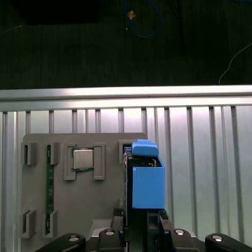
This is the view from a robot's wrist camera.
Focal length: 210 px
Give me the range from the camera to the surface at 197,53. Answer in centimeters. 120.4 centimeters
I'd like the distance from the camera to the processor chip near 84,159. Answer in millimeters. 332 millimeters
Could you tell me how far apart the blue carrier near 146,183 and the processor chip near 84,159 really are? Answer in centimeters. 22.3 centimeters
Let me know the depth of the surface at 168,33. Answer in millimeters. 1203 millimeters
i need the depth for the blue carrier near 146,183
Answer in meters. 0.124 meters
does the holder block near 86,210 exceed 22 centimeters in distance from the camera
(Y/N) Y
